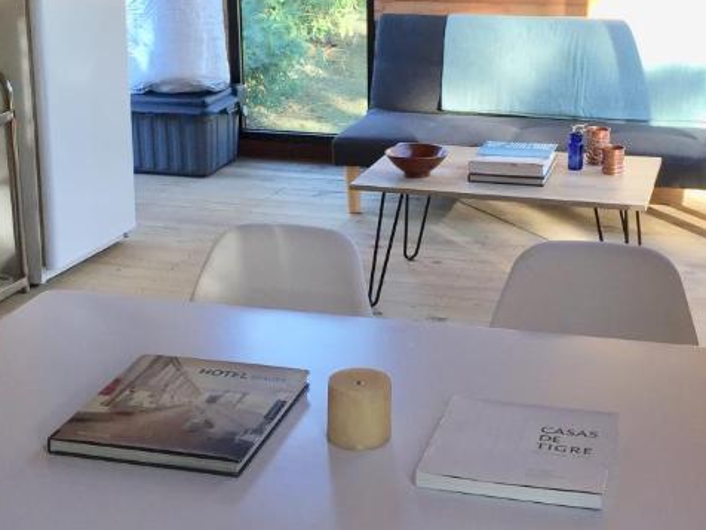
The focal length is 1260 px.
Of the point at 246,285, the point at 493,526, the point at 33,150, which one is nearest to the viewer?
the point at 493,526

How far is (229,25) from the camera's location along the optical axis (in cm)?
596

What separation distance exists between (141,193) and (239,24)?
3.36 feet

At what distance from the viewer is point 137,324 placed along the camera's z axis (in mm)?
2173

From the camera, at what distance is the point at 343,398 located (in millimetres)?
1685

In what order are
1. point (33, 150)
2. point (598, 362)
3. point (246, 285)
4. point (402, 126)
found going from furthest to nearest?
point (402, 126), point (33, 150), point (246, 285), point (598, 362)

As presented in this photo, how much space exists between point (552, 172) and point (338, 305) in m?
1.68

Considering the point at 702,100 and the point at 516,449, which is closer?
the point at 516,449

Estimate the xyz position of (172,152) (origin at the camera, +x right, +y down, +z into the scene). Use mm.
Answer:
(-824, -517, 5763)

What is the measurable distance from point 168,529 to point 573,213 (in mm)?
3845

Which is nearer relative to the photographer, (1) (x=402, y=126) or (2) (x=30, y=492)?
(2) (x=30, y=492)

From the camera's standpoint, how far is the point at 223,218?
5.13 m

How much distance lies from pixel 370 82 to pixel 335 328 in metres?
3.66

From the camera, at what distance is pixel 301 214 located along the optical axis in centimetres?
515

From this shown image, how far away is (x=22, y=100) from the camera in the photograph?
416 centimetres

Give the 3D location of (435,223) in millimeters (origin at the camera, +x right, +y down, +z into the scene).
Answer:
(329, -167, 5046)

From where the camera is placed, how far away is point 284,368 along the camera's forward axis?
1.92 metres

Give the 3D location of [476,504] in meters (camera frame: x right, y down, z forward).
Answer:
(0.15, 0.29, 1.57)

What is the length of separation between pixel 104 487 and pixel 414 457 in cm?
40

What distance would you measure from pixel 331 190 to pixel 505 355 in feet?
11.6

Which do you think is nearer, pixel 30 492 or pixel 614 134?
pixel 30 492

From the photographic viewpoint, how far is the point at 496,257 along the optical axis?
15.1 feet

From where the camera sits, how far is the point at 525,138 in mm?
4787
